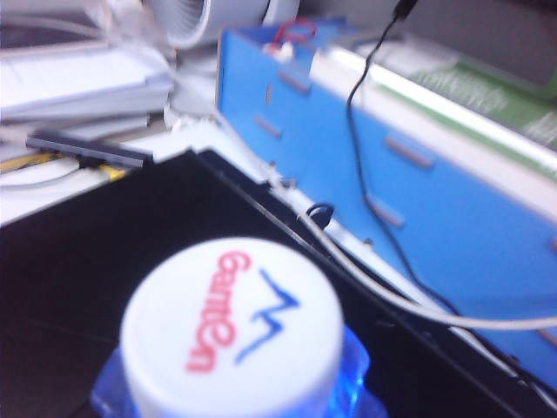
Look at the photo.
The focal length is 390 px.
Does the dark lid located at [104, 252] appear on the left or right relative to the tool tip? Left
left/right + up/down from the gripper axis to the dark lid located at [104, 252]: 12.2 centimeters to the left; 9.4 centimeters down
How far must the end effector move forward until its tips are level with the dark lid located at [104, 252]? ~16.1 centimeters
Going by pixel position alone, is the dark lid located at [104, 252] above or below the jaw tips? Above
